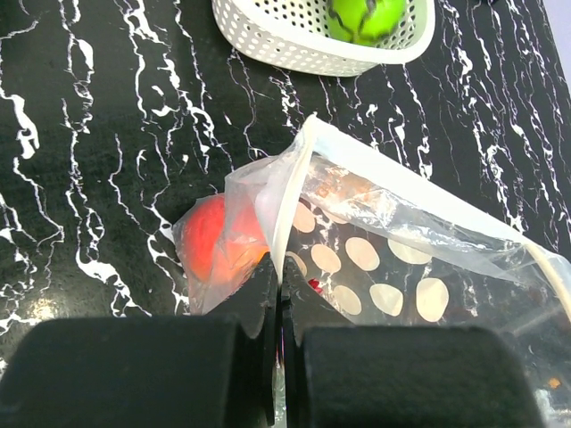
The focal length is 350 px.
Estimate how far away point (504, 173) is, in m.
0.514
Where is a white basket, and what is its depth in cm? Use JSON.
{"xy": [284, 33], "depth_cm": 28.5}
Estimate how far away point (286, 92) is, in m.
0.379
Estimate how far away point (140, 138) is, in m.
0.309
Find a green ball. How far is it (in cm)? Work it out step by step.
Pixel: (358, 21)
Edge pixels: (328, 23), (397, 23)
Apparent size = 397 - 328 = 69 px
Real size ≈ 7.6 cm
Distance from the camera = focal length · real size / apparent size = 350 · 7.6 / 69 = 38.6 cm
